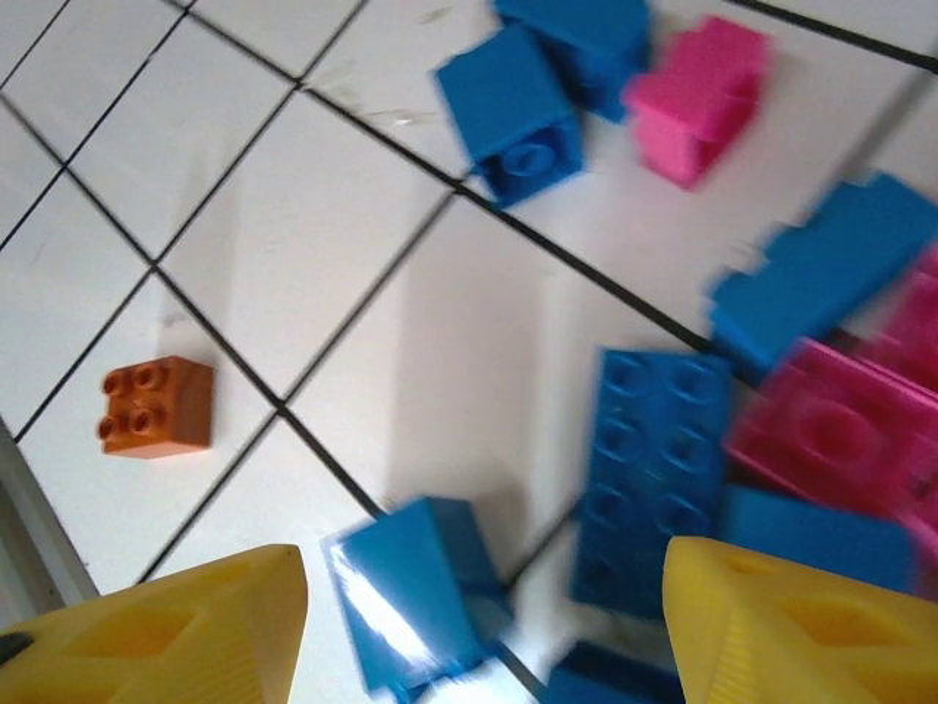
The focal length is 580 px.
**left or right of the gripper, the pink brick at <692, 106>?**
right

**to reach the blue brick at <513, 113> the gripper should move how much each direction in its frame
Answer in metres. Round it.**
0.01 metres right, 0.06 metres up and 0.11 metres forward

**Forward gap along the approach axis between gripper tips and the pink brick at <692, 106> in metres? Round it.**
0.09 metres

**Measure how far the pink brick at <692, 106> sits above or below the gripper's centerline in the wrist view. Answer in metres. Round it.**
0.06 metres up

